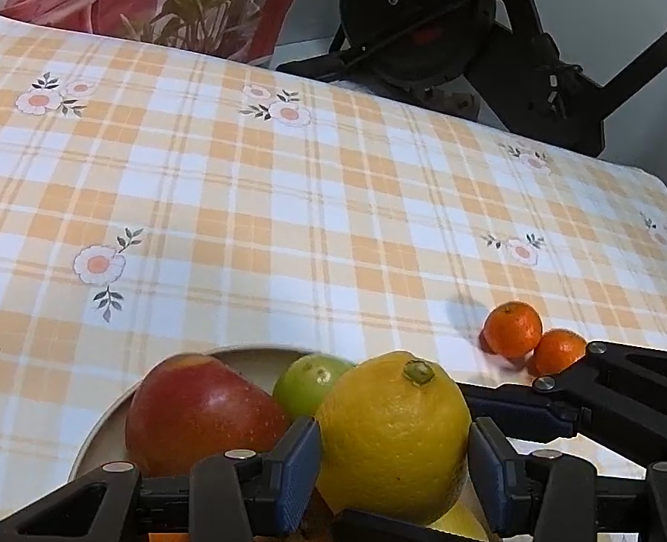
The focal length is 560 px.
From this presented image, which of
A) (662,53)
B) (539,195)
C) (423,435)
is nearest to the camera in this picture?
(423,435)

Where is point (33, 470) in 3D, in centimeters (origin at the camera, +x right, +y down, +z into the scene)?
(-13.9, 8.7, 21.6)

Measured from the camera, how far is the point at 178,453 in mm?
196

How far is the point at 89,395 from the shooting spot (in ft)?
0.819

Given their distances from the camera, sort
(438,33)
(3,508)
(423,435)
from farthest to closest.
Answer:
(438,33), (3,508), (423,435)

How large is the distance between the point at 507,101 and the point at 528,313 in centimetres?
112.3

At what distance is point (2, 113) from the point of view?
1.173ft

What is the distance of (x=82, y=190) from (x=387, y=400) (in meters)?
0.274

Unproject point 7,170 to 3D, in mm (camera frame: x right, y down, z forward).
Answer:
(-220, -69, 325)

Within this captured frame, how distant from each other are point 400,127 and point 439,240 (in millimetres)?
150

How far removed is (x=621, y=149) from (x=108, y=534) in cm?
161.8

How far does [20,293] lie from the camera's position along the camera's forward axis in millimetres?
272

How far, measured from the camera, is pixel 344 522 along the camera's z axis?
14.5 cm

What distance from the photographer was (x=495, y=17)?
1262 mm

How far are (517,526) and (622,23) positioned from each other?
1.535m

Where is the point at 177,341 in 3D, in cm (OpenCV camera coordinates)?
(-8.4, 3.7, 28.8)

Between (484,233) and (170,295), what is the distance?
10.14 inches

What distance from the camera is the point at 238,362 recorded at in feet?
0.863

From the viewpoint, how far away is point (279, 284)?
336 mm

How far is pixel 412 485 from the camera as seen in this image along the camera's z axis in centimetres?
14.2

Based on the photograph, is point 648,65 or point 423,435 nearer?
point 423,435

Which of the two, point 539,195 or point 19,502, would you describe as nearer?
point 19,502
